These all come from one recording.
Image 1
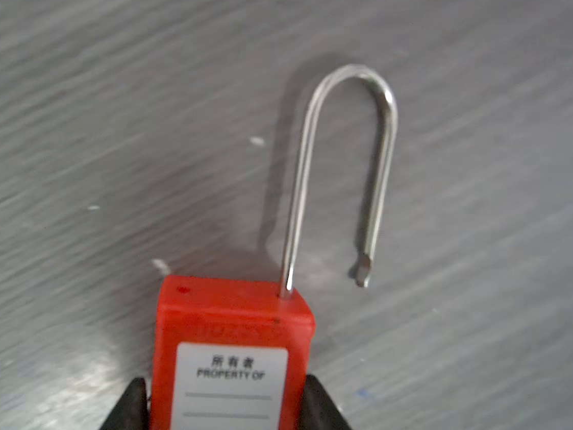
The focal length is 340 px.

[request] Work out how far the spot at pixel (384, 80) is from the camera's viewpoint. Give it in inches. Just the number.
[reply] 3.9
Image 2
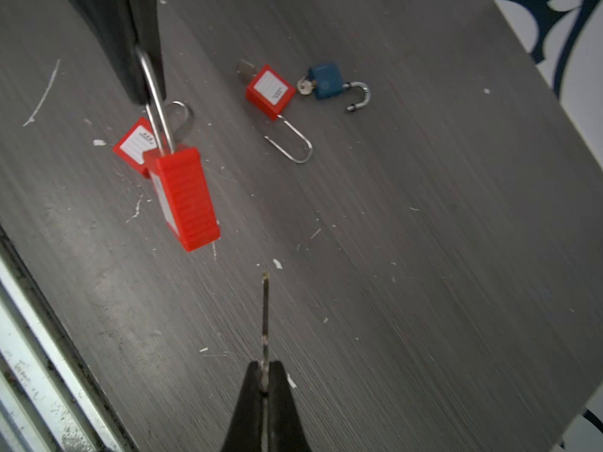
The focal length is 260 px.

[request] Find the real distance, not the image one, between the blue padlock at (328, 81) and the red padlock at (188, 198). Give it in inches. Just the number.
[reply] 10.8
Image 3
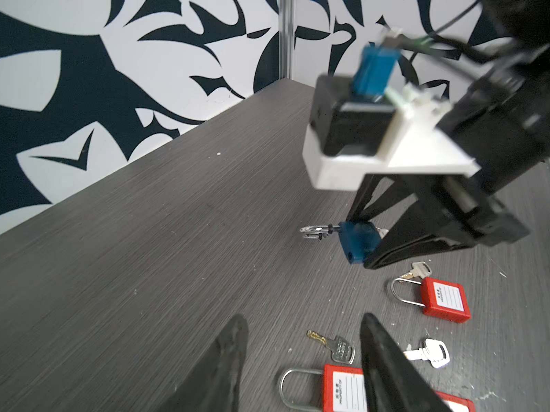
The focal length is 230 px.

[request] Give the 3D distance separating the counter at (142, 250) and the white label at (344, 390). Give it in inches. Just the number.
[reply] 11.5
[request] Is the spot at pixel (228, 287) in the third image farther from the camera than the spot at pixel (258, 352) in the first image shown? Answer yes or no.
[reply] yes
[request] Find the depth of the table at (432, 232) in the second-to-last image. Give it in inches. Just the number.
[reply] 14.2
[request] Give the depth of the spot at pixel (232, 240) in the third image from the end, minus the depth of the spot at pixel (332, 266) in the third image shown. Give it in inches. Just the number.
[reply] -8.4
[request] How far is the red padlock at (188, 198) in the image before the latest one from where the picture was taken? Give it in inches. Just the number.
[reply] 4.5
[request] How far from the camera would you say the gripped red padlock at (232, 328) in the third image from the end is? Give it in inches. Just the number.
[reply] 3.2
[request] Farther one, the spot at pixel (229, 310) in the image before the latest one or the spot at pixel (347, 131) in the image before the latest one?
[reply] spot at pixel (347, 131) in the image before the latest one
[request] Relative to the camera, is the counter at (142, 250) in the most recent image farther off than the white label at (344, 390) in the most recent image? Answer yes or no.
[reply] yes
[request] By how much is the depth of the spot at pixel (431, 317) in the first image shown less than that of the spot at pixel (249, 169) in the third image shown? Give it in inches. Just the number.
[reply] 12.6
